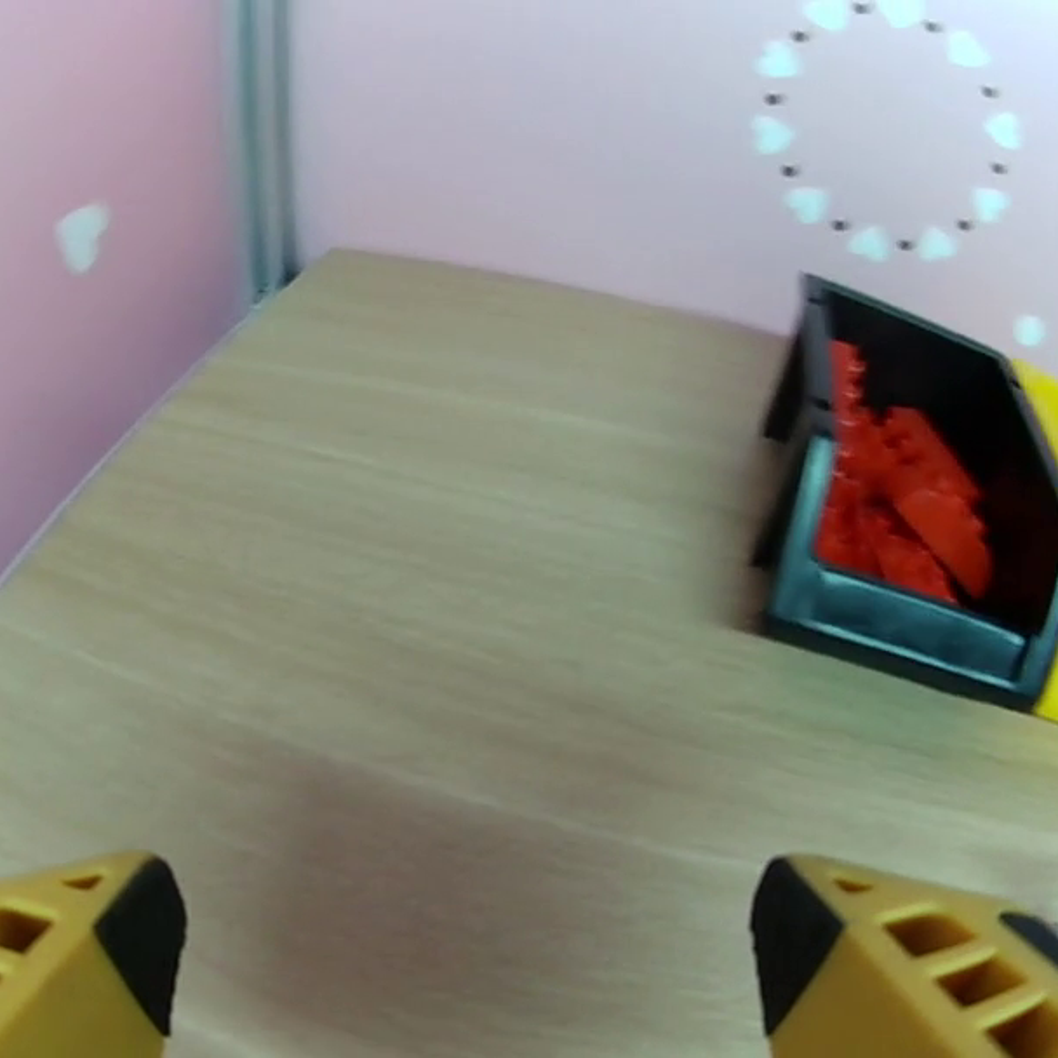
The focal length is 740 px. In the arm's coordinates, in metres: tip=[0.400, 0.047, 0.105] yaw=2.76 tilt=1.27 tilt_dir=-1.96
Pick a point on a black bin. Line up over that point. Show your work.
Black bin: at (893, 636)
Spot straight below the gripper: (453, 1005)
Error right in the image ≈ 0.143 m
Error up in the image ≈ 0.096 m
Image right, in the arm's axes = (cos(yaw), sin(yaw)) = (cos(2.76), sin(2.76)) = (-0.928, 0.372)
Image up, in the arm's axes = (-sin(yaw), cos(yaw)) = (-0.372, -0.928)
Move = error right × image right + error up × image up = 0.143 × (-0.928, 0.372) + 0.096 × (-0.372, -0.928) = (-0.168, -0.036) m
Target = tip + move = (0.400, 0.047) + (-0.168, -0.036) = (0.232, 0.011) m
Length of the move = √((-0.168)² + (-0.036)²) = 0.172 m
Lined up to begin with (within 0.02 m)? 0.172 ≥ 0.02, so no
